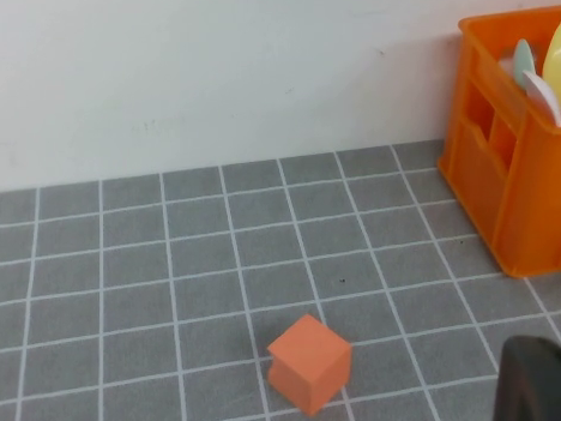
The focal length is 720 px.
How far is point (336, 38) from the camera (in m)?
0.562
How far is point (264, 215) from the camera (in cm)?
57.8
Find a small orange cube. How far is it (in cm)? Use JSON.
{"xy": [311, 364], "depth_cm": 42.7}
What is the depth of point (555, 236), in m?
0.494
